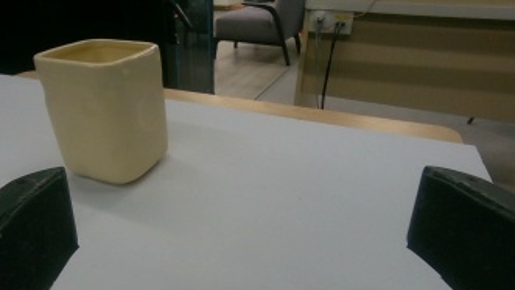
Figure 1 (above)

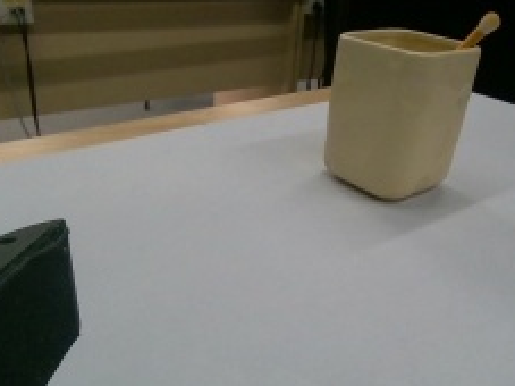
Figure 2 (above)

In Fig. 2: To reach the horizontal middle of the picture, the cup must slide left.
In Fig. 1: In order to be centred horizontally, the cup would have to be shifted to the right.
